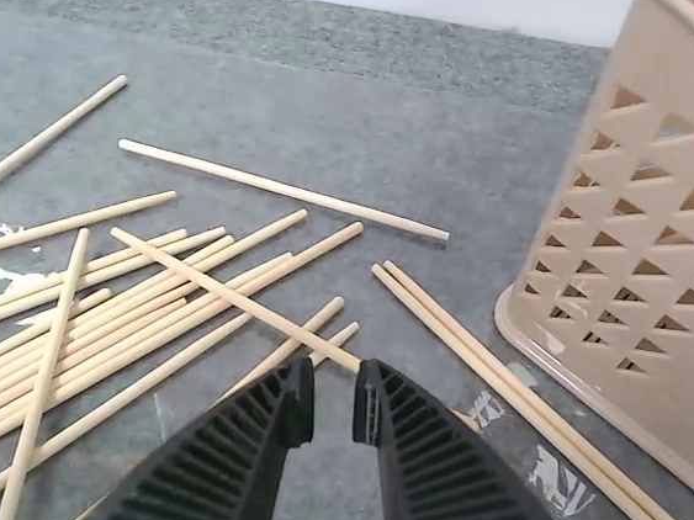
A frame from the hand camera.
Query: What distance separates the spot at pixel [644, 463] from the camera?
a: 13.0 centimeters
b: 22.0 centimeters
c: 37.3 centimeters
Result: b
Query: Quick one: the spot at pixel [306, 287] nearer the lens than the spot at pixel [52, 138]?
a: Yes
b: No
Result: a
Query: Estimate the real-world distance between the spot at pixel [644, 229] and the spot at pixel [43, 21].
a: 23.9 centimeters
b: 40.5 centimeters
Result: b
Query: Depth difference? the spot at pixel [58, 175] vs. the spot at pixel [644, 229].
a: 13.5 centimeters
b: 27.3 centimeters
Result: a
